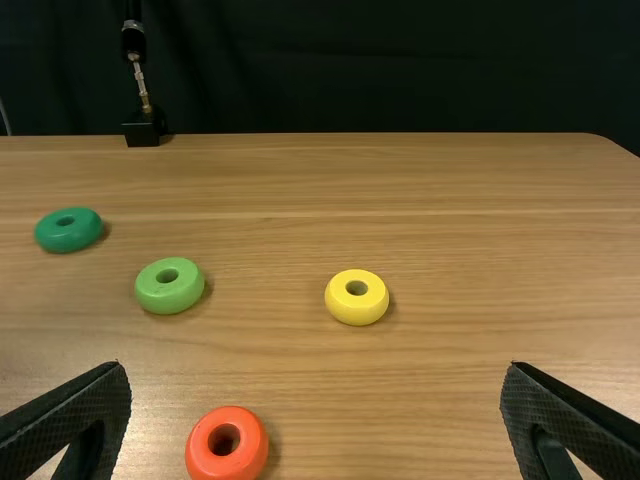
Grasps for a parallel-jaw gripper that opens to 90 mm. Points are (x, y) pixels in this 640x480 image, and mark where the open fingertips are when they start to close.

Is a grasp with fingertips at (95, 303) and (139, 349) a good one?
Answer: No

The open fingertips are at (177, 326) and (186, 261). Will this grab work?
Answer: Yes

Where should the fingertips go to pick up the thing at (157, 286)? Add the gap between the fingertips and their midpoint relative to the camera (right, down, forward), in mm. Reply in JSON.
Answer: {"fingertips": [[124, 306], [216, 278]], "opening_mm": 73, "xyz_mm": [-115, 41, 315]}

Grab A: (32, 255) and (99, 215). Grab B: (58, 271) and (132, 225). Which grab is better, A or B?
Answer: A

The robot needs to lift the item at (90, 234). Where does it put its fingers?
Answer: [[26, 249], [113, 221]]

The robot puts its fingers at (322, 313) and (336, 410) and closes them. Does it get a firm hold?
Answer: No

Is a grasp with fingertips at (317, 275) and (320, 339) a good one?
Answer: No

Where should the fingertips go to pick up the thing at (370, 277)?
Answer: [[312, 298], [400, 308]]

